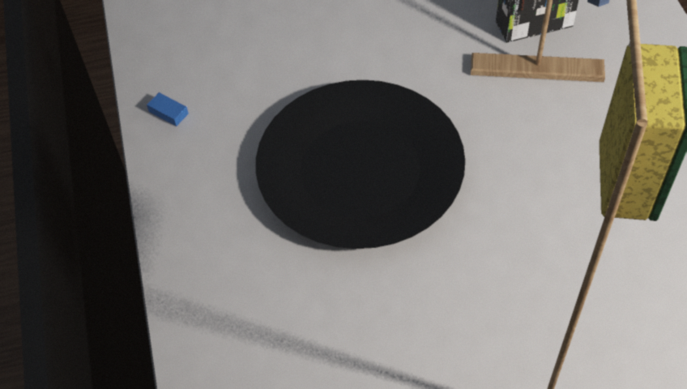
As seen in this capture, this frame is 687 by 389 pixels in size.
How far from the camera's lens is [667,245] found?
1033 mm

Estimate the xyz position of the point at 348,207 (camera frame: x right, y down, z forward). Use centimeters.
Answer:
(0.6, 1.4, 107.3)

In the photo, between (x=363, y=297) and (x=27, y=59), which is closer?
(x=363, y=297)

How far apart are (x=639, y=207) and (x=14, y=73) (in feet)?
2.331

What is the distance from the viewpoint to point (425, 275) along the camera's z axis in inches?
40.34

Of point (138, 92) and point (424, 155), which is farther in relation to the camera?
point (138, 92)

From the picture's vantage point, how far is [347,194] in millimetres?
1083

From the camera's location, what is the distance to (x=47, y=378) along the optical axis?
0.851 meters

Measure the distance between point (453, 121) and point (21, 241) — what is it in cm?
50.5

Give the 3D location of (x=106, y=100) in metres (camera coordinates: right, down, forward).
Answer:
(-0.528, -0.208, 2.150)

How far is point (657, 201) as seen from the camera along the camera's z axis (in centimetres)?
62.7

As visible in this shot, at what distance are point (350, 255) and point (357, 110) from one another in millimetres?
195

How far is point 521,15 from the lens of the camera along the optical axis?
1174 mm

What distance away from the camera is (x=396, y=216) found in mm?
1058

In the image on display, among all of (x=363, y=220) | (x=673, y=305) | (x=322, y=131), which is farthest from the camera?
(x=322, y=131)

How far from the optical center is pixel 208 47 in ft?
4.016

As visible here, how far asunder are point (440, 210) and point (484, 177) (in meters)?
0.080

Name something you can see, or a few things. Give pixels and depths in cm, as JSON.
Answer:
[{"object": "sponge", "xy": [657, 137], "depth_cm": 57.4}, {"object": "plate", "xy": [360, 164], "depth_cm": 110.6}, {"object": "block", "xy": [168, 109], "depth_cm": 115.1}]
